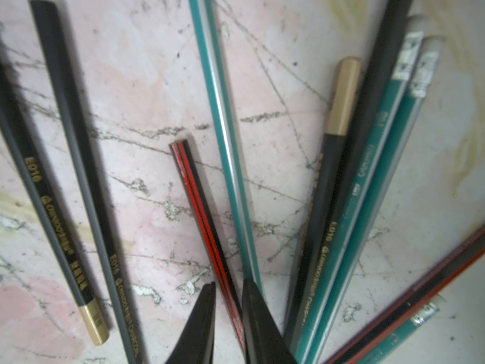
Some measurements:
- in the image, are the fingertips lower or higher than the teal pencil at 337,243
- lower
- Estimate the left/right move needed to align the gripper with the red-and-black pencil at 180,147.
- left 1.9 centimeters
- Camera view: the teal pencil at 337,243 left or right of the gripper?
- right
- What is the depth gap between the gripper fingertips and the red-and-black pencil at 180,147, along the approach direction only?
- 1.3 centimeters
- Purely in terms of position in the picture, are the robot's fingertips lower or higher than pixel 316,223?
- lower
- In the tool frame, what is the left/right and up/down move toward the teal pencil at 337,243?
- right 4.9 centimeters / up 2.2 centimeters
